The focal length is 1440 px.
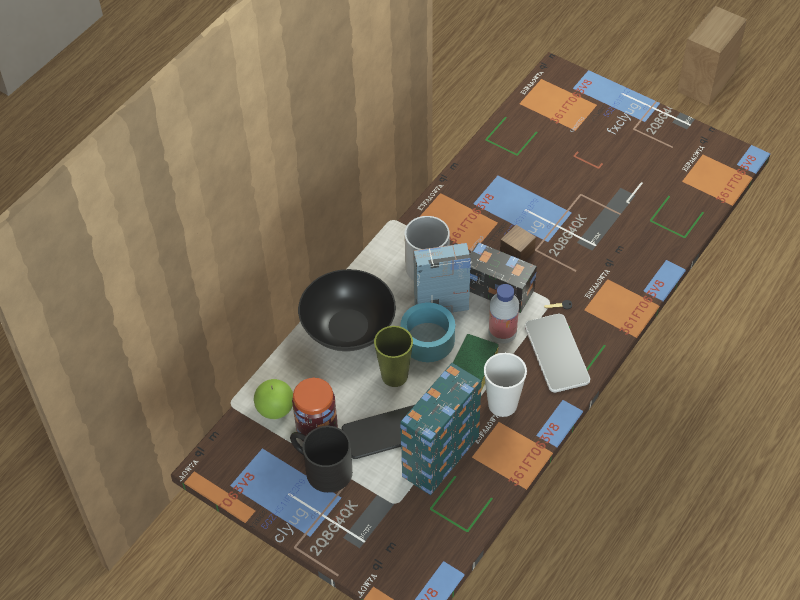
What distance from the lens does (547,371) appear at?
2.562 m

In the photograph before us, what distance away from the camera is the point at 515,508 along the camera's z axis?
2430 mm

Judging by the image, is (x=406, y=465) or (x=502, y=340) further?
(x=502, y=340)

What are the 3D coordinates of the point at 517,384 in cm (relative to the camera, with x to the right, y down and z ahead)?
(19.9, 14.3, 242.8)

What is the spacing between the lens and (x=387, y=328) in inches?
98.53

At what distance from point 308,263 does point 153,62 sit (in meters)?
1.112

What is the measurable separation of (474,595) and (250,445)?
0.830 meters

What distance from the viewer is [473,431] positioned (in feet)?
8.040

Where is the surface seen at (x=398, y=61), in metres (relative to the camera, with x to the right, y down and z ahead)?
(-0.003, -0.527, 3.177)

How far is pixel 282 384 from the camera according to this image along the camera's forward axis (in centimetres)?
249.5

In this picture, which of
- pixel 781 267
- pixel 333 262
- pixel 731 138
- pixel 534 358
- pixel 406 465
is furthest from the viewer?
pixel 781 267

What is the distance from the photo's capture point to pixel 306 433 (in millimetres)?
2456

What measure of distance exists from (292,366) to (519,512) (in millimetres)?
854

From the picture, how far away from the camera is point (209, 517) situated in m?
3.219

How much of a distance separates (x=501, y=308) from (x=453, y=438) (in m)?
0.281

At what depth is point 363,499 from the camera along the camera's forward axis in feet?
7.961

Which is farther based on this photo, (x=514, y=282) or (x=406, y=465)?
(x=514, y=282)

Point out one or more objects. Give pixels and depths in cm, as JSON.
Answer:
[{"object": "mug", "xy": [326, 457], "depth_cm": 247.1}, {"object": "box", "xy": [440, 428], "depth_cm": 229.5}]
